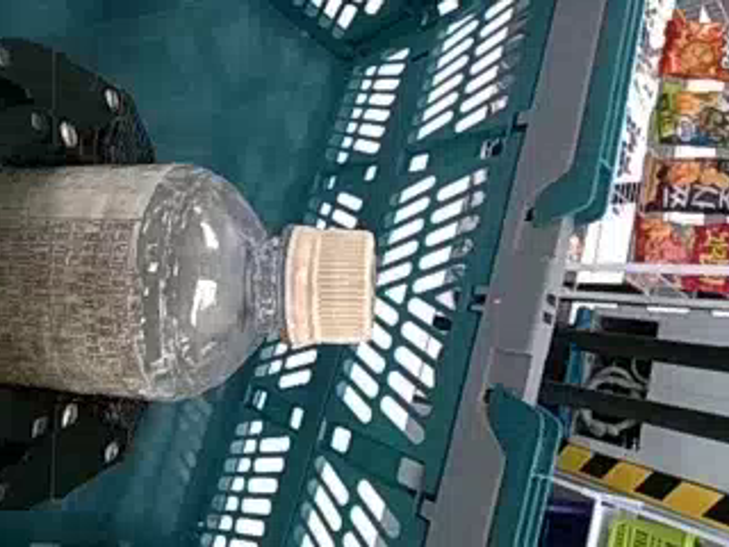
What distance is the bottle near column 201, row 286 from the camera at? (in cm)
The camera is 13.1 centimeters from the bottle near column 201, row 286.
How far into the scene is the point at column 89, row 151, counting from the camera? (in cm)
Approximately 15.2 centimeters.
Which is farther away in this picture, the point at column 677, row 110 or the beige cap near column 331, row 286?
My answer is the point at column 677, row 110.
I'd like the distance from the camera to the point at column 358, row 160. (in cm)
36.2 centimeters, roughly.
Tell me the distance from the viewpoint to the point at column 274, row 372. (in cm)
Roughly 34.7 centimeters.
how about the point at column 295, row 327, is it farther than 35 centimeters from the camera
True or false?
false
